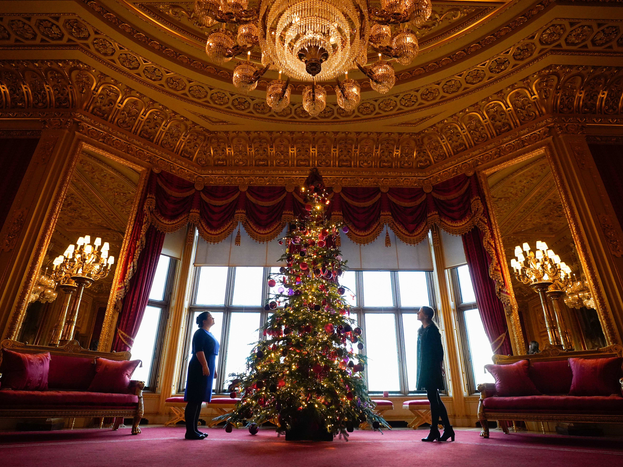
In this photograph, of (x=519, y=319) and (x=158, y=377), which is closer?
(x=519, y=319)

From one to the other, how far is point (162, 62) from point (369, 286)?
4846 mm

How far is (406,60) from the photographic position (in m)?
3.40

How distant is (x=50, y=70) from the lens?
518 centimetres

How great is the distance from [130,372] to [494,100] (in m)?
6.05

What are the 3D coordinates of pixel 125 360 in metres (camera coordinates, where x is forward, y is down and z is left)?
(4.56, 1.51, 2.20)

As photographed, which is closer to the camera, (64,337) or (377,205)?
(64,337)

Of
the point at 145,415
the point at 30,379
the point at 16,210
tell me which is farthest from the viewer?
the point at 145,415

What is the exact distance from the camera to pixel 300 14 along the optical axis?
3.21m

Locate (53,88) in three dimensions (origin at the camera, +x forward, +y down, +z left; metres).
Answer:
(5.30, -1.99, 3.54)

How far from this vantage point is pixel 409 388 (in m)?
6.24

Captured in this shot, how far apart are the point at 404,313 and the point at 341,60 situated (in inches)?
184

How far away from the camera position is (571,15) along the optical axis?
4489 millimetres

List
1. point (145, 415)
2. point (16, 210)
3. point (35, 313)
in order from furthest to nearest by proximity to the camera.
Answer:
point (35, 313)
point (145, 415)
point (16, 210)

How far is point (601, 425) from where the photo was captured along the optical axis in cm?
433

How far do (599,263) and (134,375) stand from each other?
663 centimetres

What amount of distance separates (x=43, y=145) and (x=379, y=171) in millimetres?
4898

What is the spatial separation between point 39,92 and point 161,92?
1.60 meters

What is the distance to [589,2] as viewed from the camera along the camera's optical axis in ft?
14.4

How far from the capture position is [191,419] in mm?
3539

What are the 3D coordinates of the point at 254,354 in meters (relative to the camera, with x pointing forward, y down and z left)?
(3.75, 1.19, 0.55)

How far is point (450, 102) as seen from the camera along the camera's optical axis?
5707mm

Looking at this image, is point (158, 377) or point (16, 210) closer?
point (16, 210)
